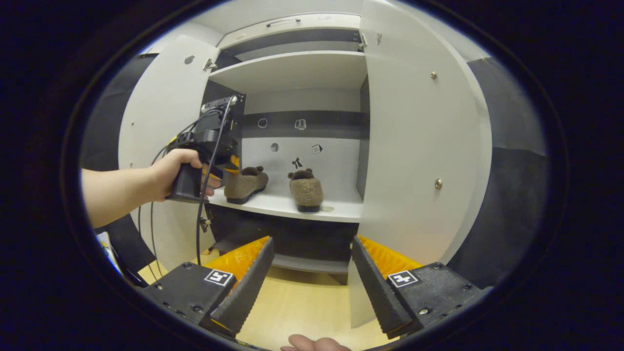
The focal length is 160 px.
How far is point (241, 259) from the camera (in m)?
0.096
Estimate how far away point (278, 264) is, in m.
0.376
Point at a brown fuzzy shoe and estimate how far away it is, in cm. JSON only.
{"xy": [306, 189], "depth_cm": 33.7}
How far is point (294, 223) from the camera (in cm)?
63.1
